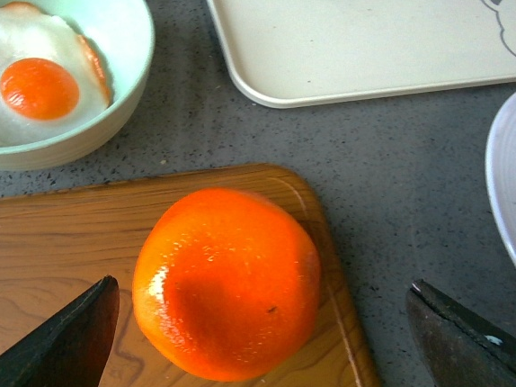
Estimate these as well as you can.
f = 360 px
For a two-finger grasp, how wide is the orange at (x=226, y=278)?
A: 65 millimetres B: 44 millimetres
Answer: A: 65 millimetres
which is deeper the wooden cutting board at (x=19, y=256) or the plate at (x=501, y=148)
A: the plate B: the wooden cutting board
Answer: A: the plate
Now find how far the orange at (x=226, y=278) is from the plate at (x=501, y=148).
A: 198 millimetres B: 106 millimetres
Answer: A: 198 millimetres
